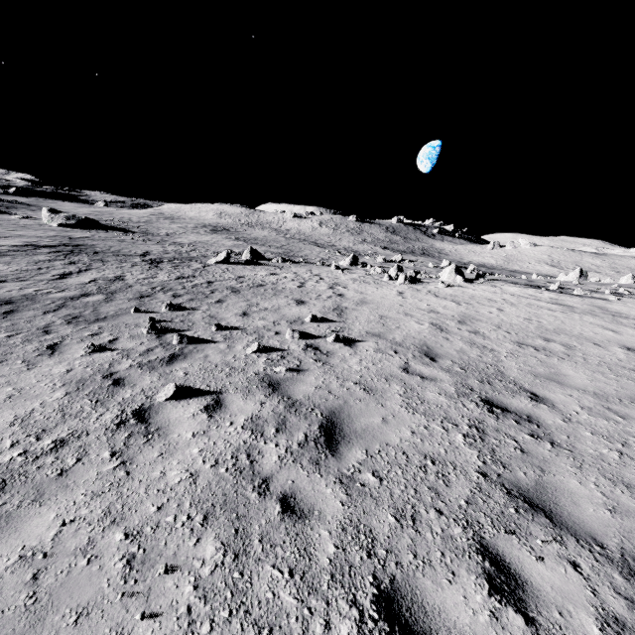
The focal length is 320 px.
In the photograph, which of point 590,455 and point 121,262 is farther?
point 121,262

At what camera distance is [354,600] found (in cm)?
254

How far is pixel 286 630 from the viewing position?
91.4 inches

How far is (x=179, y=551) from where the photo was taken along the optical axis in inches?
111

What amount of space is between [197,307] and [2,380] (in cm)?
622

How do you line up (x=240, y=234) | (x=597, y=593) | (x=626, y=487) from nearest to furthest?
(x=597, y=593) → (x=626, y=487) → (x=240, y=234)

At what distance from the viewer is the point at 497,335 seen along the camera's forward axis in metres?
9.41

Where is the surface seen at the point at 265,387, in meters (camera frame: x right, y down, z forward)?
(-0.95, 1.28, 5.81)

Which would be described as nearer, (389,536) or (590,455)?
(389,536)

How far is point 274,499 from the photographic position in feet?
11.2

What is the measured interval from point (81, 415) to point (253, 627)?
391cm

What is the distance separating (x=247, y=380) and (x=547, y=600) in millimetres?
4840

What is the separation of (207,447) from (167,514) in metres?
1.01

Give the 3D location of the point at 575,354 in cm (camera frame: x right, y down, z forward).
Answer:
(658, 95, 808)

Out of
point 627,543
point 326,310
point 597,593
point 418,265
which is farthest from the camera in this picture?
point 418,265

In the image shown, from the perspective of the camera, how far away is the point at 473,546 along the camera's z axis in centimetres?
306

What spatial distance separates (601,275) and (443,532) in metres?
76.7

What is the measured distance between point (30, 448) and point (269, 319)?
675cm

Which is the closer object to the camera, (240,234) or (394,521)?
(394,521)

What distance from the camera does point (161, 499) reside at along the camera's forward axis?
3334mm

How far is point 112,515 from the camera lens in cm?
312

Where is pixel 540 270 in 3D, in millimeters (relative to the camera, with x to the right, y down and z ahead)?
(44133, -9338, 62906)

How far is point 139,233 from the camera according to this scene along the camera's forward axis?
48.8 metres
